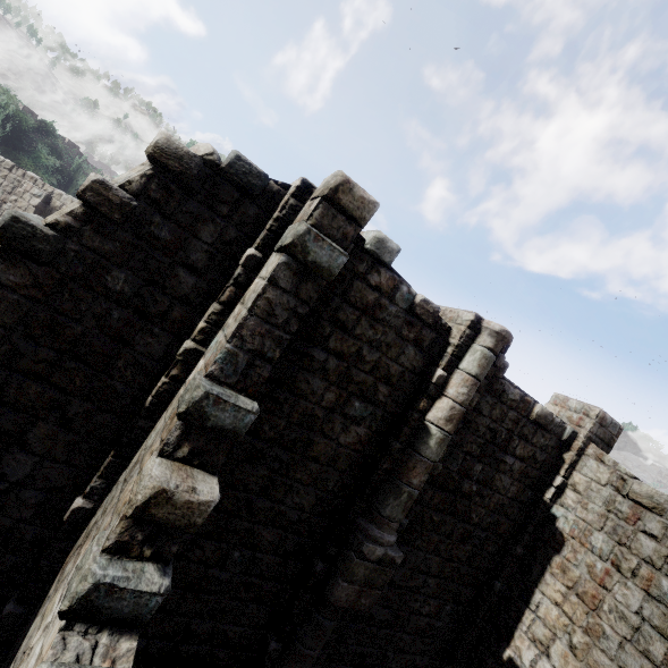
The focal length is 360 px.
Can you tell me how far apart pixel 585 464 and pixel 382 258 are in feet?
24.9

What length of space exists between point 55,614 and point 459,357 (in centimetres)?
691

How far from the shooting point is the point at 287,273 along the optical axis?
16.1 ft

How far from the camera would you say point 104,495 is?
17.6 ft

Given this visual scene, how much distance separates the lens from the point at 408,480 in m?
7.01

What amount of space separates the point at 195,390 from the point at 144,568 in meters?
1.90

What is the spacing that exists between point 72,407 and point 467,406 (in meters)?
6.99

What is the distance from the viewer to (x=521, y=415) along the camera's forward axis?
28.4 feet

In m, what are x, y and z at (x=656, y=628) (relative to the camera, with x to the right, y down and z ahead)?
(6.00, 5.46, 6.83)

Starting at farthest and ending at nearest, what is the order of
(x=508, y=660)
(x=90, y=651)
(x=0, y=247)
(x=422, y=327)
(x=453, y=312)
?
(x=508, y=660)
(x=453, y=312)
(x=422, y=327)
(x=0, y=247)
(x=90, y=651)

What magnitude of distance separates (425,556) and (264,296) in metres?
7.22

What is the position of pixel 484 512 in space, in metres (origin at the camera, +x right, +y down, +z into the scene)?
(3.64, 4.26, 8.80)

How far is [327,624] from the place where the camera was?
22.8 ft

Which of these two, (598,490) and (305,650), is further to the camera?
(598,490)

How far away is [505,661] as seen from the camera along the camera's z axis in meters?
8.39

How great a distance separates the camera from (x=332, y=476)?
708 cm

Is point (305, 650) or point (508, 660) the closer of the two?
point (305, 650)

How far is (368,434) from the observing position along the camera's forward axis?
7204mm

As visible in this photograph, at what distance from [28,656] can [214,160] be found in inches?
242

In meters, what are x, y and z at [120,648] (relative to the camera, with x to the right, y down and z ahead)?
(-2.06, 3.03, 3.62)

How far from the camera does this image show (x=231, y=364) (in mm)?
4737

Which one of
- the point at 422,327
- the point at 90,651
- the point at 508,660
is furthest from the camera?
the point at 508,660

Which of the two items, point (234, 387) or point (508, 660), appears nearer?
point (234, 387)
